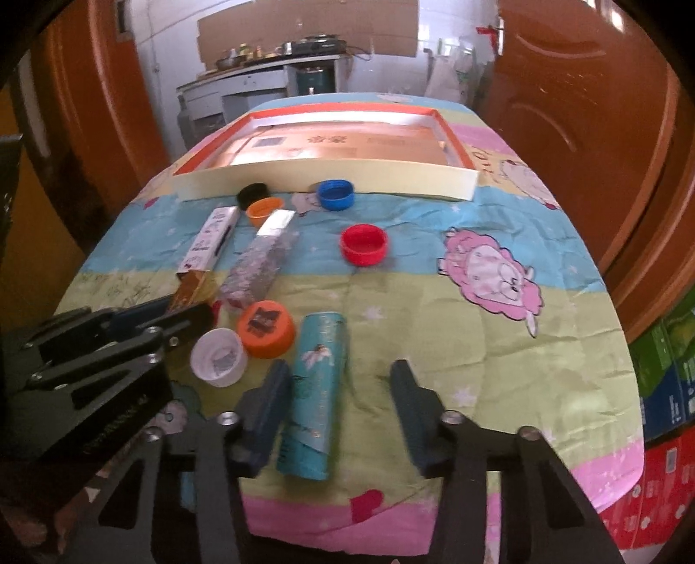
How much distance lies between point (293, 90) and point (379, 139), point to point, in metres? It's about 1.647 m.
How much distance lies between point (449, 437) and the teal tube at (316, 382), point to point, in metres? It's about 0.064 m.
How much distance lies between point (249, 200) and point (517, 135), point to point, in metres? It's about 0.899 m.
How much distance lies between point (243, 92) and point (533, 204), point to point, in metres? It's about 1.958 m.
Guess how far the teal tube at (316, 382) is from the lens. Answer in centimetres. 11.5 cm from the camera.
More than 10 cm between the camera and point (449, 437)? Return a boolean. false
